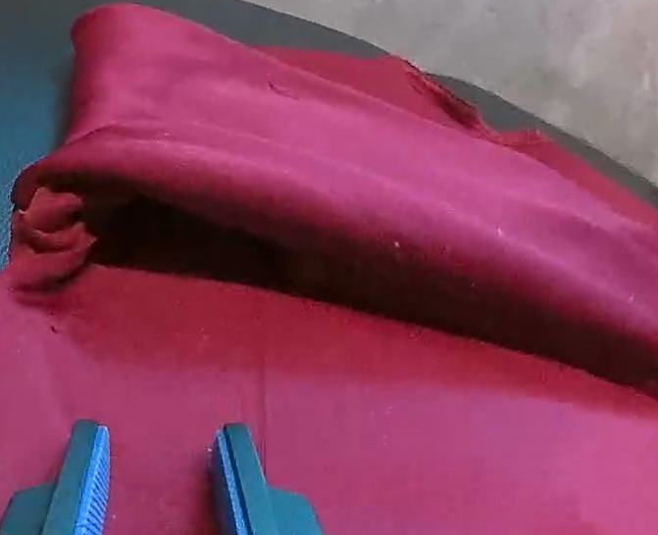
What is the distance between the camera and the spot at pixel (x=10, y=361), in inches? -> ~4.5 in.
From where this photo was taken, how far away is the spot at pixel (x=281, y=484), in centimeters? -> ~12.3 cm.
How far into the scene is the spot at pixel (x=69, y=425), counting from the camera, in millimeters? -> ~110 mm.
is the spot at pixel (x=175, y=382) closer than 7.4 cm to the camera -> No.
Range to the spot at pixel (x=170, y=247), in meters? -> ~0.159 m.
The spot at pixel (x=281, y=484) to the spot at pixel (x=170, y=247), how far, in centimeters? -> ~7.1 cm.
